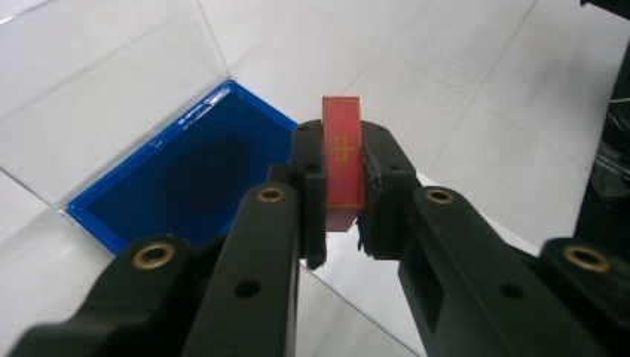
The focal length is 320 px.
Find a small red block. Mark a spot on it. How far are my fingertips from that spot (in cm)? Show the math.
Where the fingertips would meet: at (329, 164), depth ≈ 10.8 cm
Small red block: at (342, 113), depth ≈ 10.7 cm
Forward = object depth - fingertip depth = 10.7 - 10.8 = -0.1 cm
Right of the fingertips ≈ 0.4 cm
Down from the fingertips ≈ -1.7 cm
Total distance = √(forward² + right² + down²) = √((-0.1)² + 0.4² + (-1.7)²) = 1.7 cm
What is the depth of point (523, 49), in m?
0.326
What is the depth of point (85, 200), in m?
0.179
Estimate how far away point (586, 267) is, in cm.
6.0
